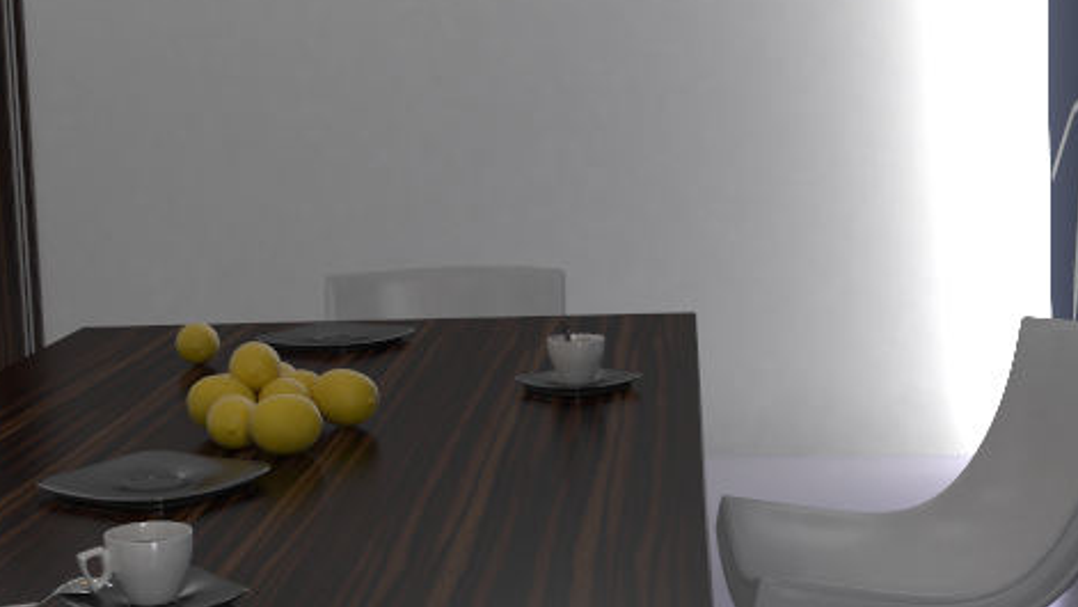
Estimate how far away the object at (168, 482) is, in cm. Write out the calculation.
Endpoints: (43, 479), (255, 479)
True size ≈ 24.7 cm
Size in the image = 255 - 43 = 212 px
Focal length ≈ 2030 px
Distance from the camera = focal length × true size / size in the image = 2030 × 24.7 / 212 = 236.5 cm
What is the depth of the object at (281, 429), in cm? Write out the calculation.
Endpoints: (249, 424), (323, 424)
True size ≈ 9.3 cm
Size in the image = 323 - 249 = 74 px
Distance from the camera = focal length × true size / size in the image = 2030 × 9.3 / 74 = 255.1 cm
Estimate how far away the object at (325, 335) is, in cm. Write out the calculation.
Endpoints: (254, 338), (411, 337)
True size ≈ 26.4 cm
Size in the image = √((411 - 254)² + (338 - 337)²) = 157 px
Distance from the camera = focal length × true size / size in the image = 2030 × 26.4 / 157 = 341.4 cm
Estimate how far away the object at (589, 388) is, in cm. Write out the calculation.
Endpoints: (519, 383), (641, 374)
True size ≈ 17.4 cm
Size in the image = √((641 - 519)² + (383 - 374)²) = 122 px
Distance from the camera = focal length × true size / size in the image = 2030 × 17.4 / 122 = 289.5 cm
